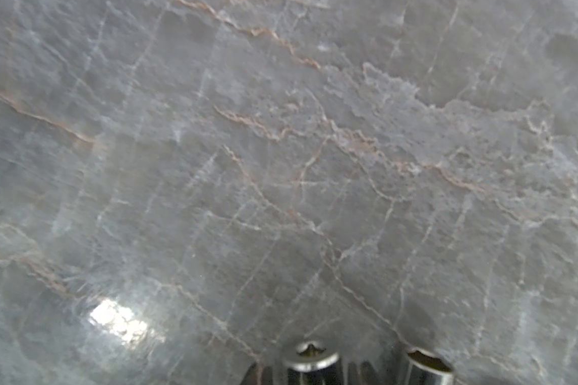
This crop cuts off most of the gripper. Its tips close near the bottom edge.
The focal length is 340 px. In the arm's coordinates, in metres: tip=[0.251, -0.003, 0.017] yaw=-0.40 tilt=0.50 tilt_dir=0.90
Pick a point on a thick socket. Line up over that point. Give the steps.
Thick socket: pixel (320, 365)
Spot straight below the gripper: (308, 376)
Gap right in the picture: about 0.002 m
Gap up in the picture: about 0.005 m
Picture right, in the arm's axes = (cos(yaw), sin(yaw)) = (cos(-0.40), sin(-0.40)) = (0.921, -0.389)
Picture up, in the arm's axes = (-sin(yaw), cos(yaw)) = (0.389, 0.921)
Move = gap right * picture right + gap up * picture up = 0.002 * (0.921, -0.389) + 0.005 * (0.389, 0.921) = (0.004, 0.004) m
Goal = tip + move = (0.251, -0.003) + (0.004, 0.004) = (0.255, 0.001) m
Distance to move = sqrt(0.004^2 + 0.004^2) = 0.006 m
Already lined up (within 0.02 m)? 0.006 < 0.02, so yes
